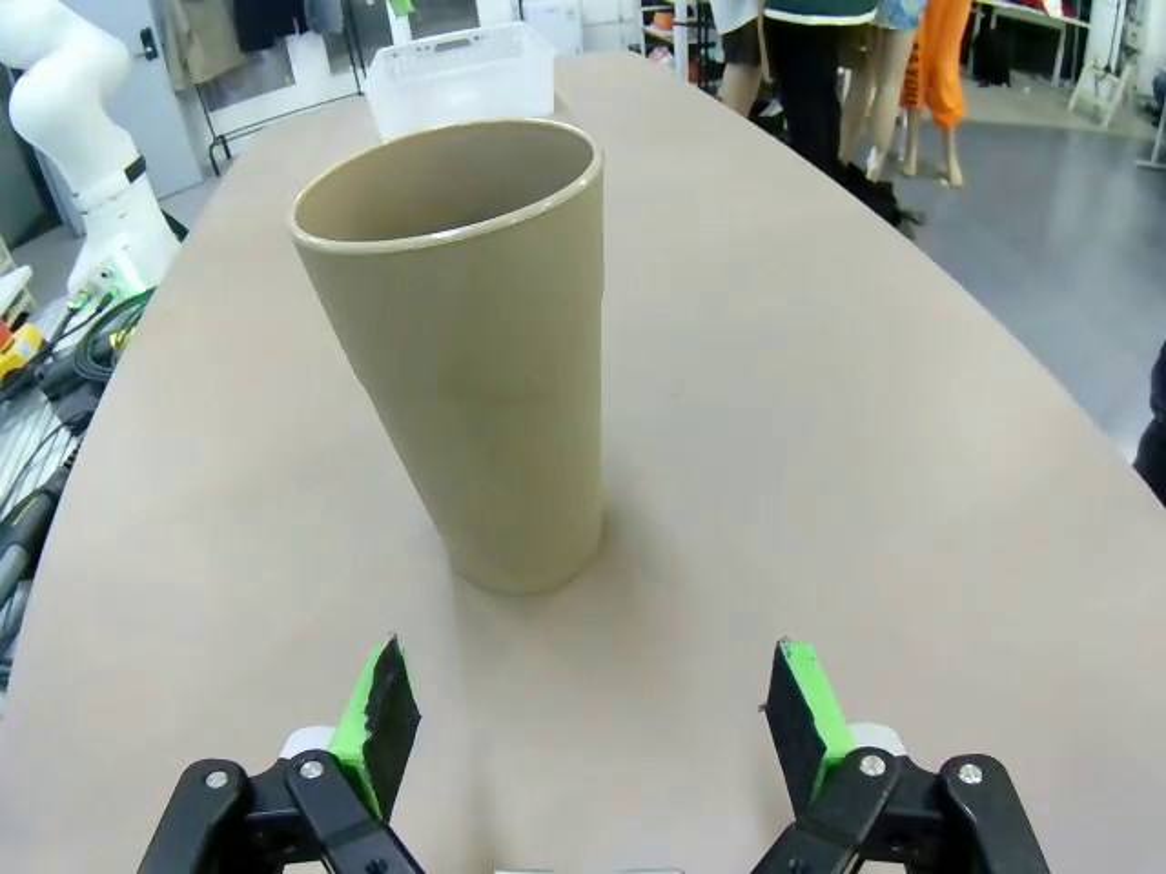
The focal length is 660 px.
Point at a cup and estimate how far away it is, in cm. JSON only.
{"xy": [478, 348], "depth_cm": 16.1}
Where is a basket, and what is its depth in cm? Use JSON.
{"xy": [460, 75], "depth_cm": 58.4}
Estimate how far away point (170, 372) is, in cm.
39.4
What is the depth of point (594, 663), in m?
0.24
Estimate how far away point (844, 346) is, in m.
0.35
